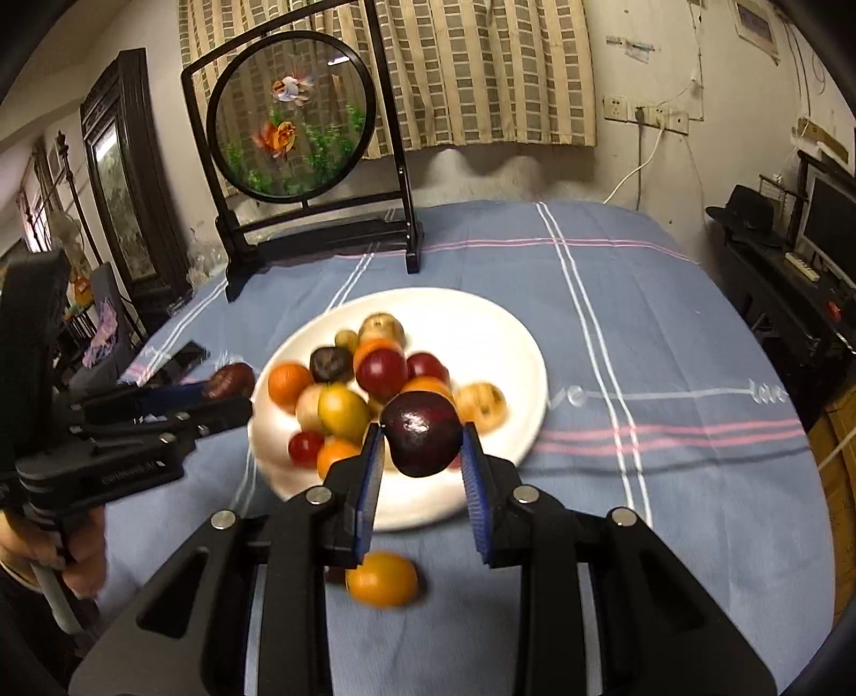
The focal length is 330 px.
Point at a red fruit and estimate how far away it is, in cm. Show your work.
Position in the image: (381, 373)
Endpoints: (366, 391), (400, 353)
Apparent span = sqrt((400 - 366)^2 + (391 - 353)^2) = 51 px
Actual span ≈ 3.6 cm
Depth = focal length * actual span / apparent span = 330 * 3.6 / 51 = 23.3 cm
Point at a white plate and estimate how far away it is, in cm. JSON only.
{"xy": [474, 337], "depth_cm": 31.5}
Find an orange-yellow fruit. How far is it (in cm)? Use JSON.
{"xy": [289, 378], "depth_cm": 26.5}
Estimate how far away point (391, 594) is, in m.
0.144
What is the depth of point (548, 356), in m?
0.288
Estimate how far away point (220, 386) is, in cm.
16.5
